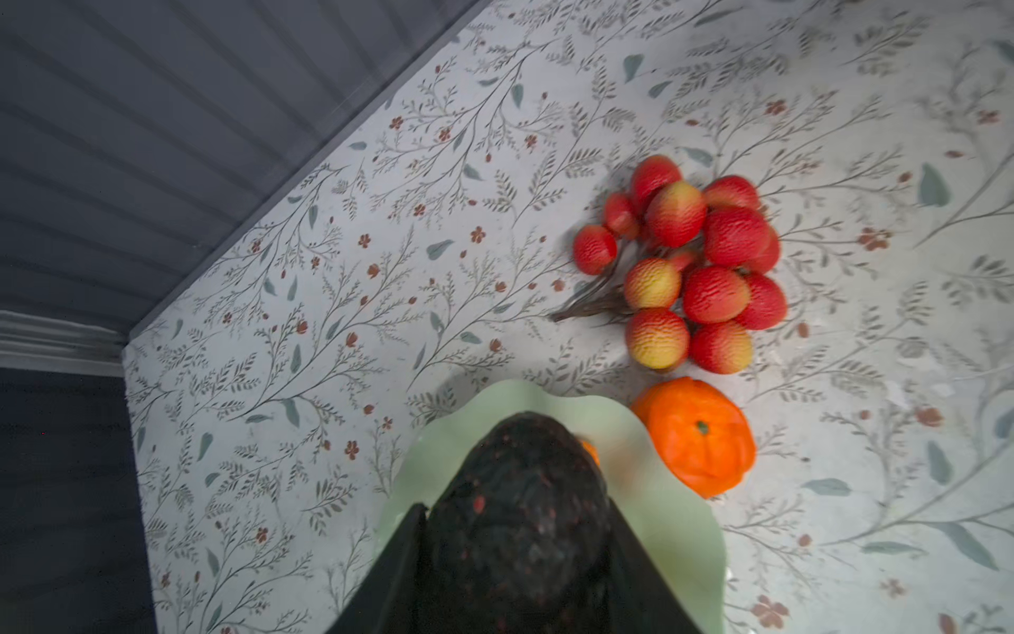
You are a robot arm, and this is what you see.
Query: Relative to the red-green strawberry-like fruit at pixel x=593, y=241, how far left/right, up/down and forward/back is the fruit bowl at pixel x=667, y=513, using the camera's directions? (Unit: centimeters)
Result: right 2.9, down 16.9, back 6.6
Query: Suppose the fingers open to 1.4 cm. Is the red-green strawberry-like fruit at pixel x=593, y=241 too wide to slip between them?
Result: Yep.
